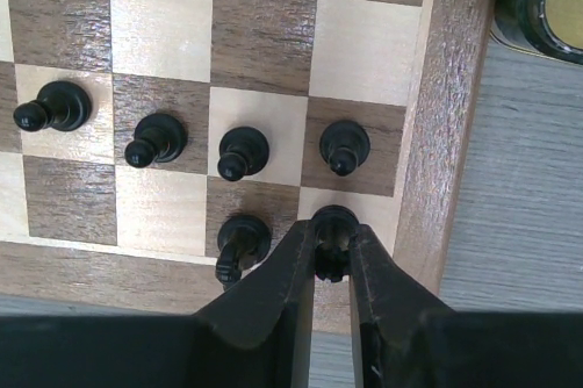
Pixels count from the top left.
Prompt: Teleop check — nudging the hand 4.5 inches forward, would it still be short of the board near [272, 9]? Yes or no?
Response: no

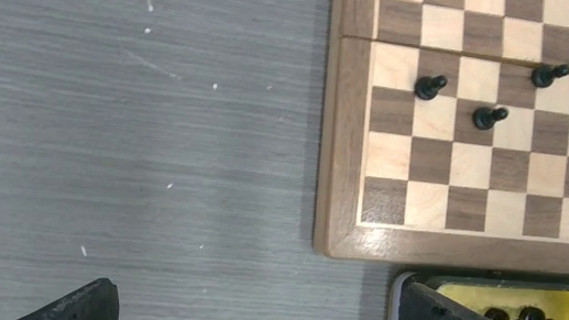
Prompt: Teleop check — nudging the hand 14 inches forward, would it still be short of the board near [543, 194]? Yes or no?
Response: no

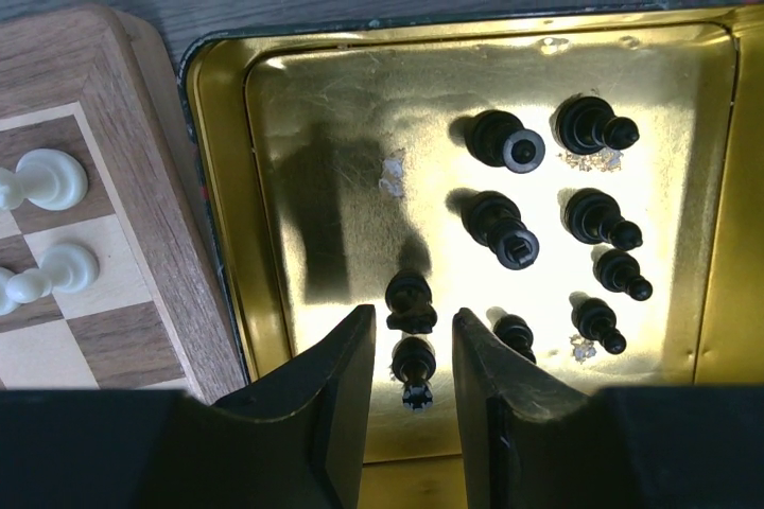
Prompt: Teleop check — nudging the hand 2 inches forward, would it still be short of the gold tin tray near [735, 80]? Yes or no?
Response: yes

